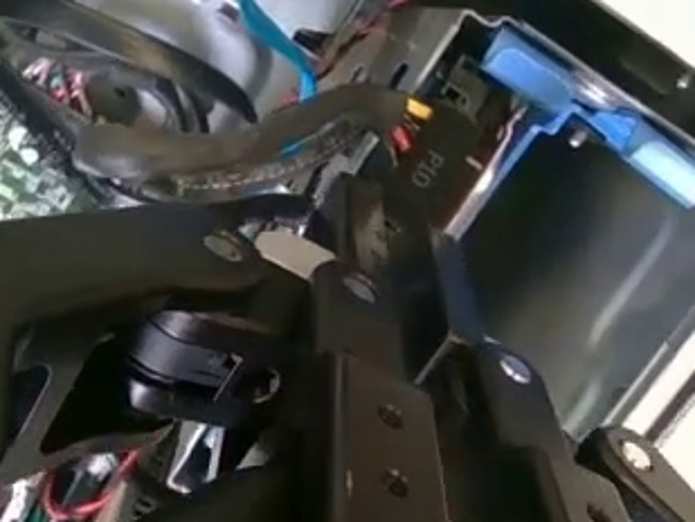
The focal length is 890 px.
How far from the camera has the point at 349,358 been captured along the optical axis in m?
0.101

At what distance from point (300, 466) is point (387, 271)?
0.179ft

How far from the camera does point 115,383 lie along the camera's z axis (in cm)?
10.4

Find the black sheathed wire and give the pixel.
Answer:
(185, 163)

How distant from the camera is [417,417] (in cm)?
9.5

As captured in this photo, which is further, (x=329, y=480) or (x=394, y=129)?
(x=394, y=129)

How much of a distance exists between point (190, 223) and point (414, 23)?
0.088 meters

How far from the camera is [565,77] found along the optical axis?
0.532ft

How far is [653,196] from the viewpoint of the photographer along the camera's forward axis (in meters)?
0.213

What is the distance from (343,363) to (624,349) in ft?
0.355

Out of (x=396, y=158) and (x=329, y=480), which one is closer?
(x=329, y=480)

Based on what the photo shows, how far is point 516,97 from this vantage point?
0.548 feet

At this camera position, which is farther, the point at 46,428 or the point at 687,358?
the point at 687,358

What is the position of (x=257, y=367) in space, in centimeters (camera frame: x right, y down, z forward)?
(-1.1, 1.3, 10.9)

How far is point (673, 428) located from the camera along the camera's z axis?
1.154ft

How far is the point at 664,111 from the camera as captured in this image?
0.171m

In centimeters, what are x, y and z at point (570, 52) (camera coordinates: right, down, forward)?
(4.1, -3.8, 16.3)

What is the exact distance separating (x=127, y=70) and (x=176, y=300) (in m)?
0.199
